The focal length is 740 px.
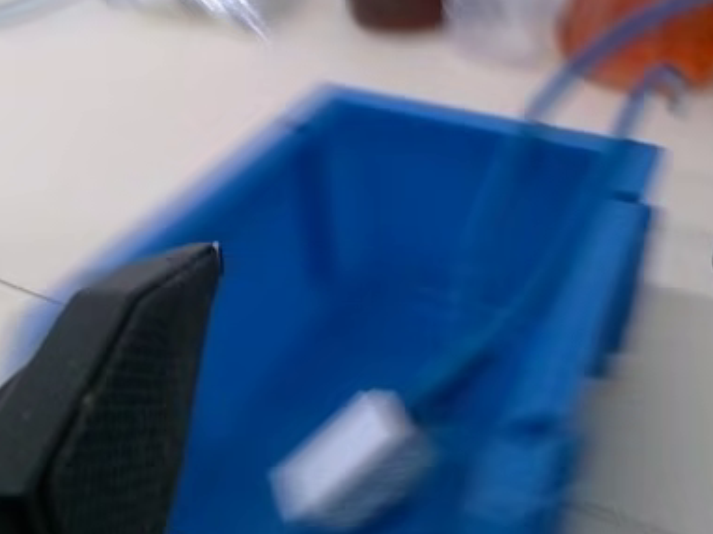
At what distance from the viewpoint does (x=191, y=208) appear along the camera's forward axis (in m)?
0.221

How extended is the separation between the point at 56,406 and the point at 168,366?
0.060 feet

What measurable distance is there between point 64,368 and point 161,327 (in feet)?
0.045

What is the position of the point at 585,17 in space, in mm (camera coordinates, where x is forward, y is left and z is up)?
(460, -149, 161)

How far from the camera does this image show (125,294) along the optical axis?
0.079 m

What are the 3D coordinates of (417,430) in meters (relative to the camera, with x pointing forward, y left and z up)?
(0.227, -0.019, -0.049)

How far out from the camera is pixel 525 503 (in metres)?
0.152

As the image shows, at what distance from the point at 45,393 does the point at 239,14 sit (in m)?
0.551

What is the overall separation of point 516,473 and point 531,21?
1.372 ft

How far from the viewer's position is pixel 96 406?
66 millimetres

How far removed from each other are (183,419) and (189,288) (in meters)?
0.015

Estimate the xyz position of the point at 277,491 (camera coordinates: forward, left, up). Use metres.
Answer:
(0.227, 0.023, -0.067)

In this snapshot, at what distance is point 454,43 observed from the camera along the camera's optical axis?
1.698 feet

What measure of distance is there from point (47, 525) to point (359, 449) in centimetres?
16.0

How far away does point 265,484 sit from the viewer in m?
0.230

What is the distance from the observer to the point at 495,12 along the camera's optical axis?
1.650 ft

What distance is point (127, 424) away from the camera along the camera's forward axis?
72mm

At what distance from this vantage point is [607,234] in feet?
0.685
